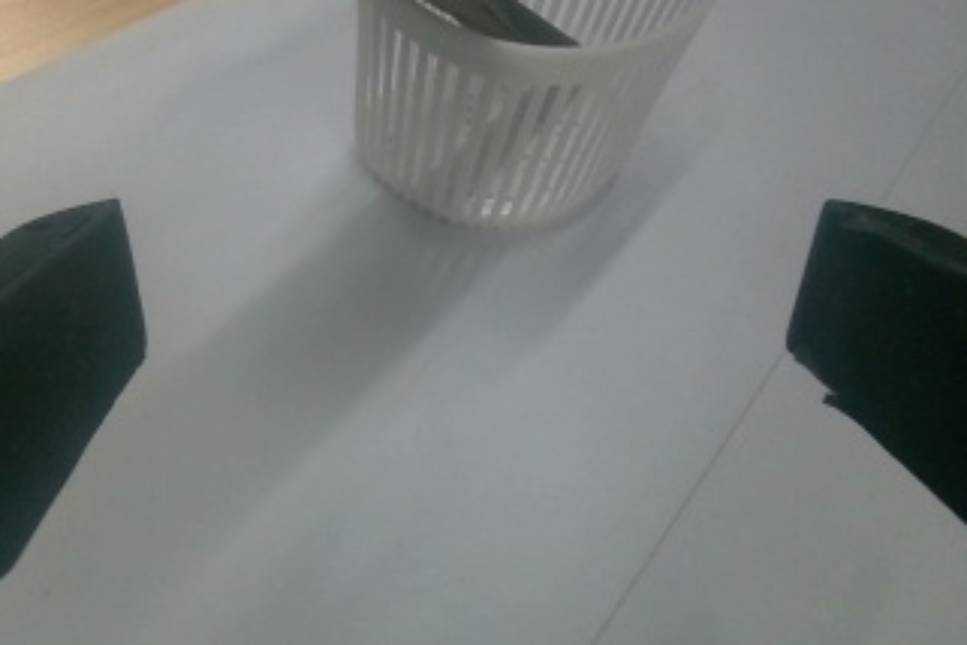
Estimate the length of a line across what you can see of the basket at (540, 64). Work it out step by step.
True span ~ 10.5 cm
Edges: (356, 75), (670, 75)
Span in pixels = 670 - 356 = 314 px
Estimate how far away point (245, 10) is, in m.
0.311
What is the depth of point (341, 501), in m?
0.196
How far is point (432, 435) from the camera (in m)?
0.211
